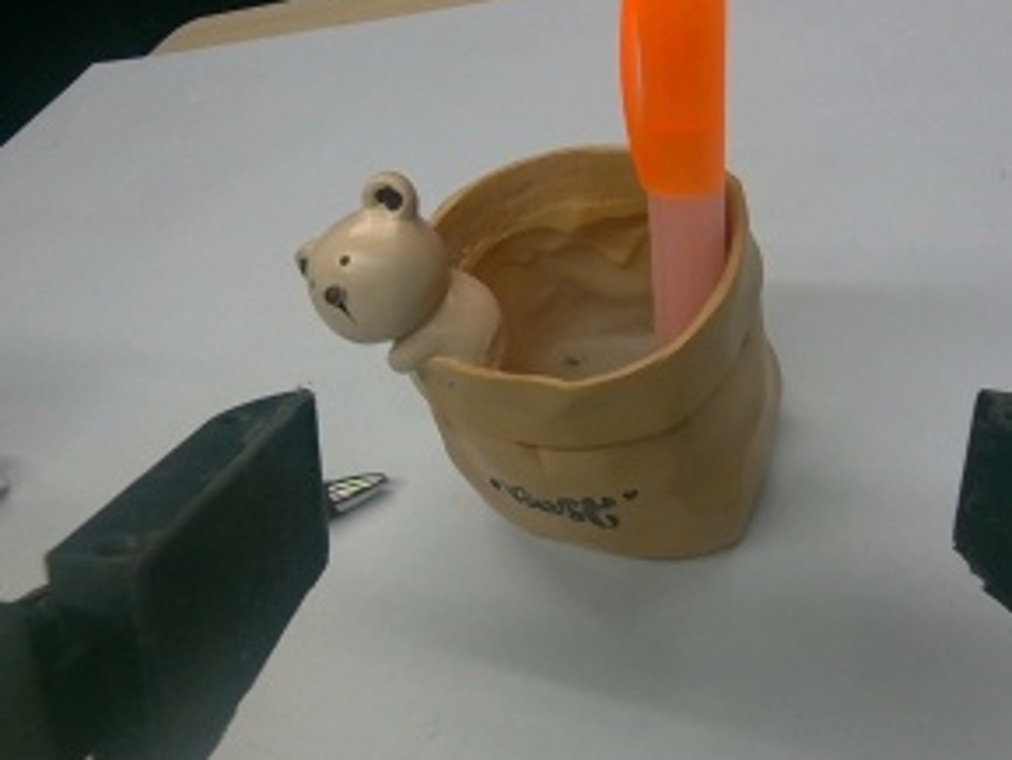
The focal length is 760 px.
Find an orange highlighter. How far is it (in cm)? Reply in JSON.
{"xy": [660, 19], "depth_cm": 11.0}
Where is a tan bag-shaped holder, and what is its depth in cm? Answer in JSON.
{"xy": [604, 436], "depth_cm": 14.2}
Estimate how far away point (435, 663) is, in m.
0.191
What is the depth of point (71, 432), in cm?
30.4
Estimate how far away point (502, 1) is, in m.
0.414
